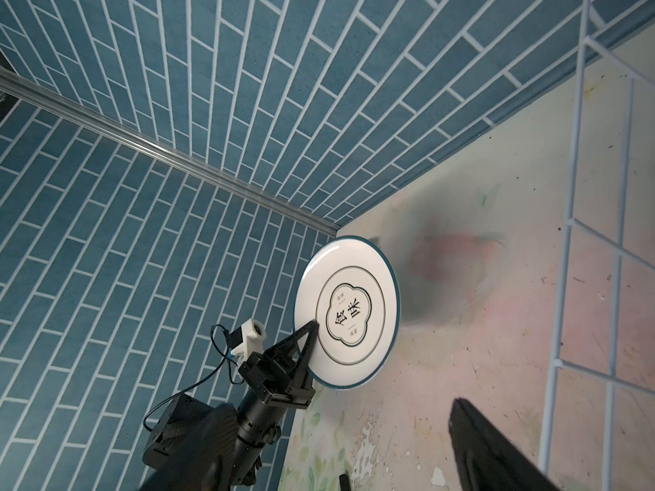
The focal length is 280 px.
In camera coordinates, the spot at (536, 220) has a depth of 31.6 cm.
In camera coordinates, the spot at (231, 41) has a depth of 45.8 cm.
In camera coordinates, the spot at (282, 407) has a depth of 32.9 cm.
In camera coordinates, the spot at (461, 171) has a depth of 46.0 cm.
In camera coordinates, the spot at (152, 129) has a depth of 72.3 cm.
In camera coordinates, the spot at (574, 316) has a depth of 25.0 cm.
